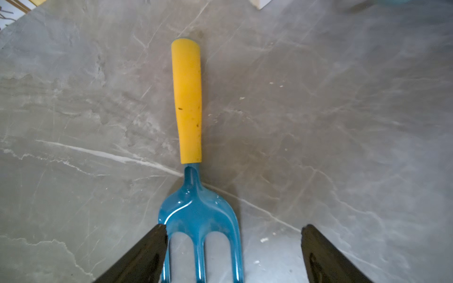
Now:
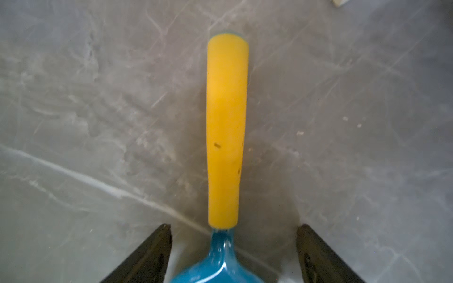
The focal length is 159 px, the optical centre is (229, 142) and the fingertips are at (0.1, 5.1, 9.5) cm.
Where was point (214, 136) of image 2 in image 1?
[179, 104]
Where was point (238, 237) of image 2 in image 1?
[206, 176]
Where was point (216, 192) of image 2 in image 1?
[183, 138]
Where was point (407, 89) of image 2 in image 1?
[311, 56]
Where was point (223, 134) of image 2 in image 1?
[184, 101]
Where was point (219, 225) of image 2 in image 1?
[188, 161]
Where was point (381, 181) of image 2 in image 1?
[299, 121]
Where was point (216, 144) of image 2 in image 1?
[179, 108]
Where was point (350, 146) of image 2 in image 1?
[276, 101]
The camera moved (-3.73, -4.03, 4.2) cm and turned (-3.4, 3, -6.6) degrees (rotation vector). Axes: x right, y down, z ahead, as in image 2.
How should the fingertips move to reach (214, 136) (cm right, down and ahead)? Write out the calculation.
In image 1: (179, 104)
Lens distortion: small
With the camera's turn undone = (179, 104) rotated by (3.4, -3, 6.6) degrees = (174, 87)
Parallax in y = 87 - 136 = -49 px
Pixels from centre = 87 - 142 = -55 px
Depth = (focal length * move down - pixels from centre * move ahead) / parallax = (159 * (-4.03) - (-55) * 4.2) / (-49) = (-640.77 - (-231)) / (-49) = -409.77 / (-49) = 8.4 cm
Right of the camera = (x - centre x) * depth / focal length = (214 - 229) * 8.4 / 159 = -0.8 cm
Down from the camera = (y - centre y) * depth / focal length = (136 - 142) * 8.4 / 159 = -0.3 cm
From the fingertips = (right, down, depth) - fingertips = (-0.8, -0.3, 8.4) - (0.1, 5.1, 9.5) = (-0.9, -5.4, -1.1) cm
Between the fingers? no
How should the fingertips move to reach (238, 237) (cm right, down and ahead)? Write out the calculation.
In image 1: (206, 176)
Lens distortion: small
With the camera's turn undone = (206, 176) rotated by (3.4, -3, 6.6) degrees = (195, 163)
Parallax in y = 163 - 237 = -74 px
Pixels from centre = 163 - 142 = 21 px
Depth = (focal length * move down - pixels from centre * move ahead) / parallax = (159 * (-4.03) - 21 * 4.2) / (-74) = (-640.77 - 88.2) / (-74) = -728.97 / (-74) = 9.9 cm
Right of the camera: about 0.6 cm
Down from the camera: about 5.5 cm
From the fingertips = (right, down, depth) - fingertips = (0.6, 5.5, 9.9) - (0.1, 5.1, 9.5) = (0.5, 0.4, 0.4) cm
Between the fingers? yes
